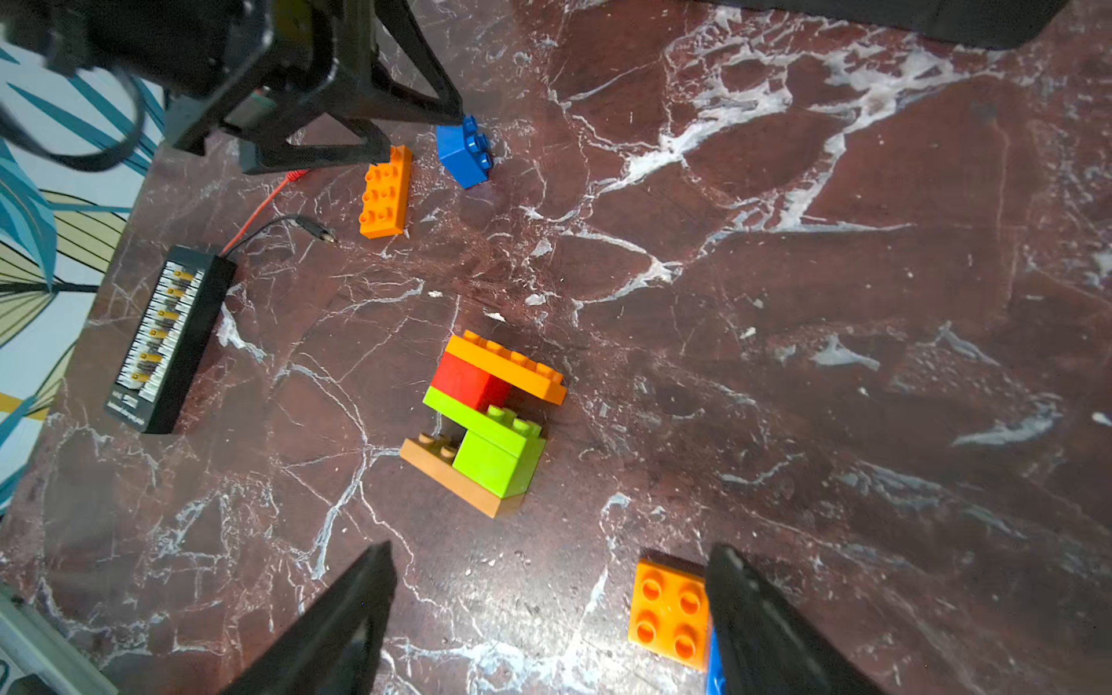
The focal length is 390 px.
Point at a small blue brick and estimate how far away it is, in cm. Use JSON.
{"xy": [461, 143], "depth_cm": 24.5}
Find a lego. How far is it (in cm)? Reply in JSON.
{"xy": [388, 177], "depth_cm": 28.5}
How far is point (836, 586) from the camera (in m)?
0.164
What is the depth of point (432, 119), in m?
0.194
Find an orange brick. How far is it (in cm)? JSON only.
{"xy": [669, 611], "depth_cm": 17.3}
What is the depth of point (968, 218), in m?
0.177
